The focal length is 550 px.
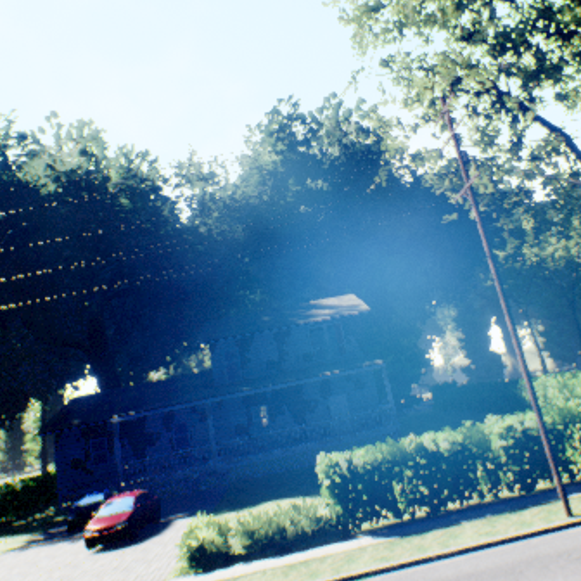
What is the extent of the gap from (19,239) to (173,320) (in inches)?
690

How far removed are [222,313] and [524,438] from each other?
159ft

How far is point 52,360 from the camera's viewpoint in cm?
6363

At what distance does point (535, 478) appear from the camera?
17.7m

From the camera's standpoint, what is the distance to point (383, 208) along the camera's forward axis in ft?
201

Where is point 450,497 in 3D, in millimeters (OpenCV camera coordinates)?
(4794, 6016, 17348)

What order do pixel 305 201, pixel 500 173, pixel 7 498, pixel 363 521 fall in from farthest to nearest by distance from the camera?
1. pixel 305 201
2. pixel 7 498
3. pixel 500 173
4. pixel 363 521

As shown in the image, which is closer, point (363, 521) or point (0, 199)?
point (363, 521)

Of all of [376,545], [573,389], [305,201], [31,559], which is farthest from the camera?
[305,201]

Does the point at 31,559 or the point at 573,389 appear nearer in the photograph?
the point at 31,559

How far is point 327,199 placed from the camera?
57.1 m

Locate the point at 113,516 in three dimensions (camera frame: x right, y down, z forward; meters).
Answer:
(-7.29, 9.09, 24.77)

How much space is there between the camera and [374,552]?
14.9 m

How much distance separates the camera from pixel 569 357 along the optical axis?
80.2m

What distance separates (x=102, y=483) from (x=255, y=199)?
39.9 metres

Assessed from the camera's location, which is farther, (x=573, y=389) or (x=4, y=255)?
(x=4, y=255)

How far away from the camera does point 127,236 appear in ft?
157

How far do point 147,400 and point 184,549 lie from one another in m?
21.3

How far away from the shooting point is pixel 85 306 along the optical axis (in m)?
62.7

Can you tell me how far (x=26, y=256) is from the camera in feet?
156

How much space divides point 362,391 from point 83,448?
17.6 metres

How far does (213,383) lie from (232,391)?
22.2 ft

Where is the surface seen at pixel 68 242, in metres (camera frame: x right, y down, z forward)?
(-19.89, -4.57, 50.34)
